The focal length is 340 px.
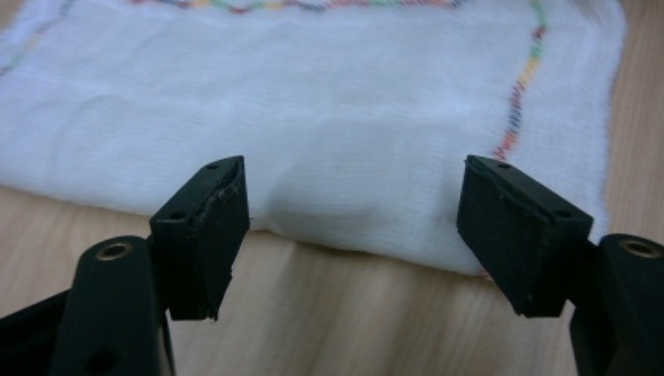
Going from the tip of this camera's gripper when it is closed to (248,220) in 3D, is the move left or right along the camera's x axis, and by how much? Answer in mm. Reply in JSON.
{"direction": "left", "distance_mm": 35}

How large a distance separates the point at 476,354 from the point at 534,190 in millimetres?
59

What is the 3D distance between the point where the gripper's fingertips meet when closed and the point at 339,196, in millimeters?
10

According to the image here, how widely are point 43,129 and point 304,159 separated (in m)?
0.124

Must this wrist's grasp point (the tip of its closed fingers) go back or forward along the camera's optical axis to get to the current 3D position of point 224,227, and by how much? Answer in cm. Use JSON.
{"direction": "back", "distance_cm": 2.8}

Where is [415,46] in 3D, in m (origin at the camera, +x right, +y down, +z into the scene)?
(0.036, -0.062, 0.147)

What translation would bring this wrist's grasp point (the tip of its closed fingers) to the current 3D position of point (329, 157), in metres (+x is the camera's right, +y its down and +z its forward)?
(-0.011, -0.014, 0.017)

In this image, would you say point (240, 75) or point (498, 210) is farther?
point (240, 75)

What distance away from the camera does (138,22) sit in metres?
0.173

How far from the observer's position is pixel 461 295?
0.112 m

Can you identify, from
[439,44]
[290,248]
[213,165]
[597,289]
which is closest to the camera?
[597,289]

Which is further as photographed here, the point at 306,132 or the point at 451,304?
the point at 306,132

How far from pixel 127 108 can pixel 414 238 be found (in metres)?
0.136

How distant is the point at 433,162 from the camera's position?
0.108 meters

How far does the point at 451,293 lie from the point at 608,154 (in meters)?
0.079

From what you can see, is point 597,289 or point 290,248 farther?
point 290,248

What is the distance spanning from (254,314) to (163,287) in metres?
0.053

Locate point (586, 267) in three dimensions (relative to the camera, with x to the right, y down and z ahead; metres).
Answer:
(0.051, 0.016, 0.068)

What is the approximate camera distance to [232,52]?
158 millimetres

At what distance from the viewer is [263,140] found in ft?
0.445

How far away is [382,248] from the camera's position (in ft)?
0.382

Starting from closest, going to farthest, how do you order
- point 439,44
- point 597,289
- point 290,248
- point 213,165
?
1. point 597,289
2. point 213,165
3. point 290,248
4. point 439,44

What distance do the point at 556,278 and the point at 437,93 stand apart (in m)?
0.087

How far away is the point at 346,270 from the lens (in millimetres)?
118

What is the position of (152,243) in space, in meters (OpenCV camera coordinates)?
(-0.037, 0.012, 0.070)

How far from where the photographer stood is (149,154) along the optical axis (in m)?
0.140

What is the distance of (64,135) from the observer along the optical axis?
0.147m
